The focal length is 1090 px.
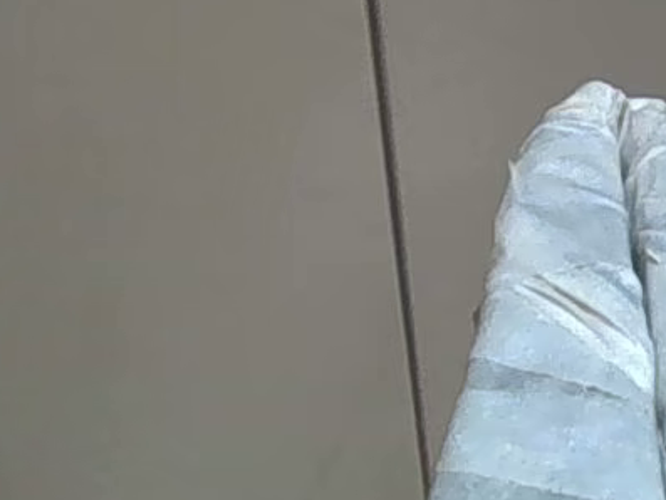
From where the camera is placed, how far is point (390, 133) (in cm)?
44.7

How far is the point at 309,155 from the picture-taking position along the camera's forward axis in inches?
17.95

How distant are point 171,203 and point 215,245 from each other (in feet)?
0.10

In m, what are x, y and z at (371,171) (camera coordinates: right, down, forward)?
(0.018, -0.033, 0.460)

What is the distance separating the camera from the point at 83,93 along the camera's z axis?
44.3cm

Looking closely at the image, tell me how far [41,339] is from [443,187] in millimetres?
214

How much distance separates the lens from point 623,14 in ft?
1.29

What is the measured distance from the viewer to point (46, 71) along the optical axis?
1.430 ft

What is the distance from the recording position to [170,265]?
20.15 inches

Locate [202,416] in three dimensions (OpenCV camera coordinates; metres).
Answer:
(-0.065, 0.086, 0.594)

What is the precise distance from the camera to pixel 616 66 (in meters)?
0.41

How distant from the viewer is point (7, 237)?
0.51m

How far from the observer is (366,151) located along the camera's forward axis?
0.45 meters

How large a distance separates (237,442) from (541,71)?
0.951ft

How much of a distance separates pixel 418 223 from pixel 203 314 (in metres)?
0.12

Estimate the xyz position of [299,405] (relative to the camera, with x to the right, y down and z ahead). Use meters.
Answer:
(-0.015, 0.080, 0.583)
